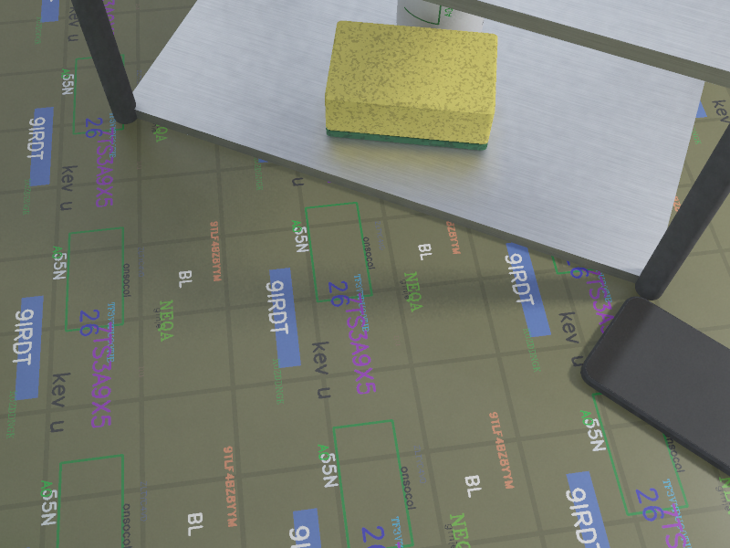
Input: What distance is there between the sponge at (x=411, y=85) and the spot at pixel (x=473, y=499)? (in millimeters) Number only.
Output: 269
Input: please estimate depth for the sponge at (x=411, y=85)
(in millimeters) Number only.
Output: 568
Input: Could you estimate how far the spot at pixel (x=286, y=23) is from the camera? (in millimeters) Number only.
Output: 652
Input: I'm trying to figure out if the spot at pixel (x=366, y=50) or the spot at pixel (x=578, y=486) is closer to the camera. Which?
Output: spot at pixel (x=578, y=486)
